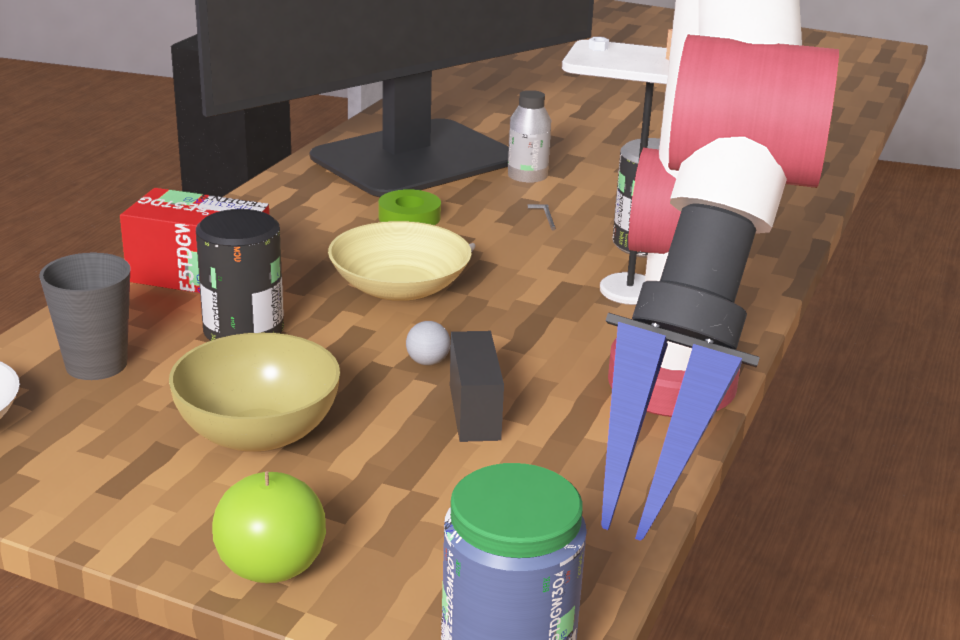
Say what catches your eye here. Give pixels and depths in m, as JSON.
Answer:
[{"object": "ball", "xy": [428, 343], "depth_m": 1.154}, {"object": "bowl", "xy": [255, 389], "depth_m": 1.110}]

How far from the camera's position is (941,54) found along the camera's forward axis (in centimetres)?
367.6

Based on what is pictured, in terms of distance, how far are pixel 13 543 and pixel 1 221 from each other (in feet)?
8.24

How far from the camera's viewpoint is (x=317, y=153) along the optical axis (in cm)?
159.6

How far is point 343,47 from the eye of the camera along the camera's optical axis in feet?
4.86

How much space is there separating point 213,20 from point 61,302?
409 mm

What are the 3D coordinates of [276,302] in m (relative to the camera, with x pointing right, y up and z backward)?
(-0.184, 0.016, -1.190)

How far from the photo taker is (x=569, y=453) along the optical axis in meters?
1.06

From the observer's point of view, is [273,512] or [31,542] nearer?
[273,512]

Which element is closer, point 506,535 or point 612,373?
point 506,535

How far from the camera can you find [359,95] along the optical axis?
3.27m

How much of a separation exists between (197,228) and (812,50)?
1.915 feet

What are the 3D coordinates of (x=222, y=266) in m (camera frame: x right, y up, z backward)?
(-0.225, 0.047, -1.150)

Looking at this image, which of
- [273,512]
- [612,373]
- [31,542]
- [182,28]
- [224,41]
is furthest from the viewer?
[182,28]

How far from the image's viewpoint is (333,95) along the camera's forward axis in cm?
418.2

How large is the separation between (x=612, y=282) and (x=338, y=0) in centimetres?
44.7

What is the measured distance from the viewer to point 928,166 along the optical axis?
3.82 metres

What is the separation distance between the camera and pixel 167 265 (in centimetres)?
128.0
